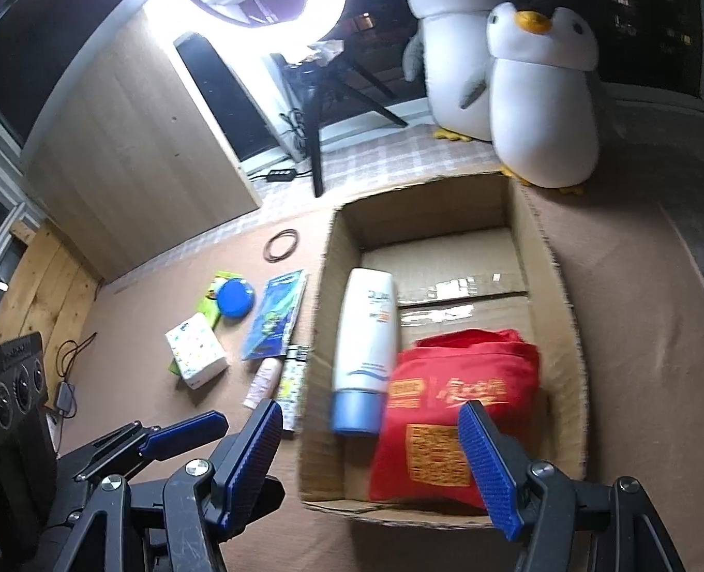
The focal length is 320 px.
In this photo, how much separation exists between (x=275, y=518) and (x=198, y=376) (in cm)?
16.9

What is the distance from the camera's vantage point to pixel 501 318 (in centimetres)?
23.5

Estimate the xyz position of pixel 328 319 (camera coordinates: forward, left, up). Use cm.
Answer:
(24.7, 1.8, -2.6)

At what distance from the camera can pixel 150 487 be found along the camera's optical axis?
65 millimetres

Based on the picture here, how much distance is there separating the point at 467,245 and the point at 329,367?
169mm

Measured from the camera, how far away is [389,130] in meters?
0.48

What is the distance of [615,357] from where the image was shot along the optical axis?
179 millimetres

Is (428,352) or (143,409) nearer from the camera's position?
(428,352)

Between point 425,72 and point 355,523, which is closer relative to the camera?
point 355,523

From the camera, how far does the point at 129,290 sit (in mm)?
575

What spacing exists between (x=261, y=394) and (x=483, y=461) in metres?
0.23

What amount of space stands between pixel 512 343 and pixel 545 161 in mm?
194

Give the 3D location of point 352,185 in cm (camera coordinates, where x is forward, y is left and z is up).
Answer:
(42.4, 0.1, 13.8)

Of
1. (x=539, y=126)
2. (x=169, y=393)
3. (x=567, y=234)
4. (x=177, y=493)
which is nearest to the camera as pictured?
(x=177, y=493)

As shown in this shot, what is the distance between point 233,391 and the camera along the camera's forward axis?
1.010 feet

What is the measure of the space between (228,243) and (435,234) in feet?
1.04

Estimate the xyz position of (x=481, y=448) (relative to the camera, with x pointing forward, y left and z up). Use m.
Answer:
(0.084, -0.040, -0.050)

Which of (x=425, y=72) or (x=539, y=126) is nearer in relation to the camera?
(x=539, y=126)

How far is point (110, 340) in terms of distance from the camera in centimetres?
50.9

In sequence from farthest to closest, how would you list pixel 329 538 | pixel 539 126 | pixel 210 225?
pixel 210 225 → pixel 539 126 → pixel 329 538

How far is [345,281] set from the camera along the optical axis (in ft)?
0.93

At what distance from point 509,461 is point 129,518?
0.349ft

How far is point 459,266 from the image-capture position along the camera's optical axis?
277 mm
